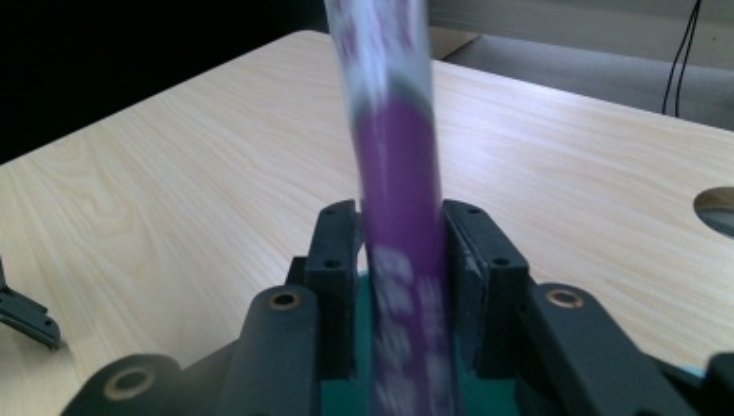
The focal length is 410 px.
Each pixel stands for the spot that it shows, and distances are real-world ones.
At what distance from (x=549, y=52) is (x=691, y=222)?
5.885ft

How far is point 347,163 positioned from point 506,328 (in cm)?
26.7

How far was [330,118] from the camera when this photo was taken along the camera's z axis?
394 millimetres

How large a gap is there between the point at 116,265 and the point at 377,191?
273 millimetres

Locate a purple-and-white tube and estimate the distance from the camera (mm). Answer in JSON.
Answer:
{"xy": [398, 199], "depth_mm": 85}

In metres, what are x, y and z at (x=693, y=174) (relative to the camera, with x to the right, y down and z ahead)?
(0.208, -0.021, 0.262)

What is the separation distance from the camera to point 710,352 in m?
0.182

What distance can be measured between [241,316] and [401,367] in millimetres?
174

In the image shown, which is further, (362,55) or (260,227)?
(260,227)

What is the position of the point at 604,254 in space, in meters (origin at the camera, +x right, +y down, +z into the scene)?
(0.132, 0.026, 0.229)

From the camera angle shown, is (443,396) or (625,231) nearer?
(443,396)

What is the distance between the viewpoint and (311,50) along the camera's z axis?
532mm

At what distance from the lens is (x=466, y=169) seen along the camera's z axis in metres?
0.303

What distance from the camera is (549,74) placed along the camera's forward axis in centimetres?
164.0

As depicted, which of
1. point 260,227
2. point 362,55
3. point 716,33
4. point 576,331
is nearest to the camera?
point 576,331

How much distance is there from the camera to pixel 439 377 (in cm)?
8.5

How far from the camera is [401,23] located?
0.270 ft

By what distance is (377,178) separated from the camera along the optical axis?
0.281ft
